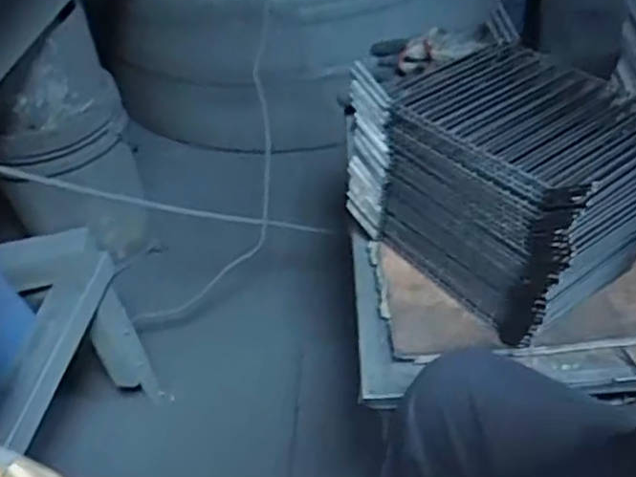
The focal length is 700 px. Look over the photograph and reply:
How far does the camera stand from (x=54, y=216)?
4.886ft

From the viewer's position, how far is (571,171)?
0.640m

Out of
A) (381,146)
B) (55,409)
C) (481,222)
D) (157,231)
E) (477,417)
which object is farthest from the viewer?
(157,231)

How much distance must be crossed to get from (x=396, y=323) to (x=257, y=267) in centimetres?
61.4

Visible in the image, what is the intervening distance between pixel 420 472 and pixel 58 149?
1.028 meters

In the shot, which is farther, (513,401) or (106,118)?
(106,118)

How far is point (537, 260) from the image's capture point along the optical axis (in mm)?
612

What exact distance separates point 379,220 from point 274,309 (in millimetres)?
559

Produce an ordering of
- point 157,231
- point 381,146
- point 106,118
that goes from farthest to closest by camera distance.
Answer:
point 157,231 → point 106,118 → point 381,146

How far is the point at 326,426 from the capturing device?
3.621 ft

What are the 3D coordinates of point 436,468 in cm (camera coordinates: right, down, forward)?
(9.5, 18.4, 54.9)

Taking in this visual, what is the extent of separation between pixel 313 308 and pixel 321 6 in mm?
699

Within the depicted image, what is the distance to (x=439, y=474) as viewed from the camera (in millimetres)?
546

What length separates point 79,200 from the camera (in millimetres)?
1443

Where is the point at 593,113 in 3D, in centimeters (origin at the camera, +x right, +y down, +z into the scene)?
(27.6, -12.6, 69.7)

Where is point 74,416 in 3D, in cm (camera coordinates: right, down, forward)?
(-42.1, 30.8, 122.5)

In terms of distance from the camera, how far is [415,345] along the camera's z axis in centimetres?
71.7

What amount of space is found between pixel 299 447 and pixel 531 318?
54.5 centimetres

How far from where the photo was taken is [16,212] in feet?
4.943

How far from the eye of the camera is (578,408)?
1.823 feet

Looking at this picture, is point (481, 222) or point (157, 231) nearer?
point (481, 222)

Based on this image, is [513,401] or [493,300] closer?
[513,401]

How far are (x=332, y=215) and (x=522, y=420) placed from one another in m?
1.249
